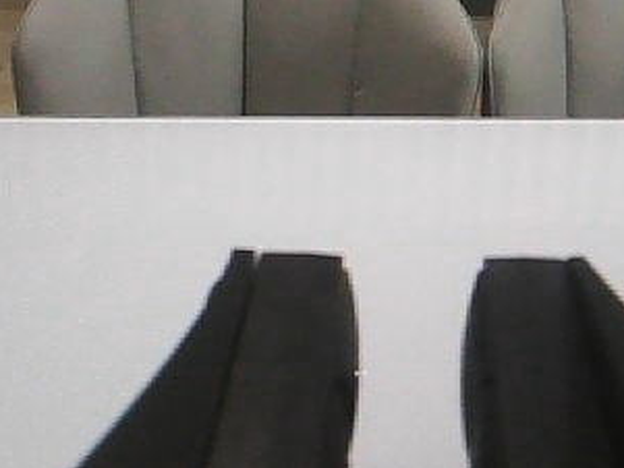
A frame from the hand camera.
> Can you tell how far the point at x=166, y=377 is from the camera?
10 cm
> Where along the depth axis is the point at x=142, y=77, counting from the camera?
111 cm
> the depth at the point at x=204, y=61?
114 cm
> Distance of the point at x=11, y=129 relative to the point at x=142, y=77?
28 cm
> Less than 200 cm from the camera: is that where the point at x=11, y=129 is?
yes
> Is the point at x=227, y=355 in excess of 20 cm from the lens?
no
